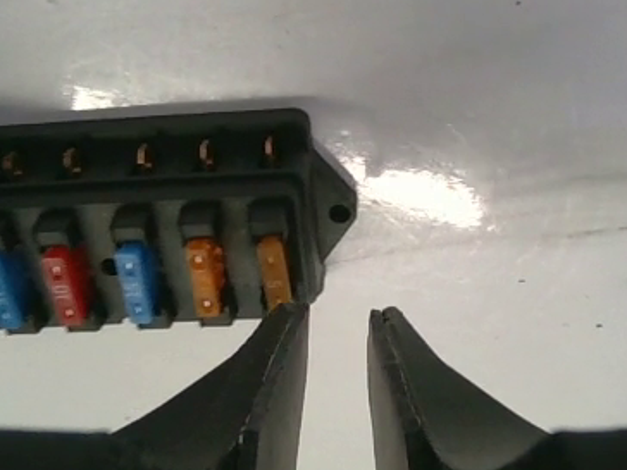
Pixel 42,274 appears at a camera distance of 161 mm.
The distance between the lens and pixel 185,207 is 147 mm.
Pixel 605,90 is at a depth of 156 mm.
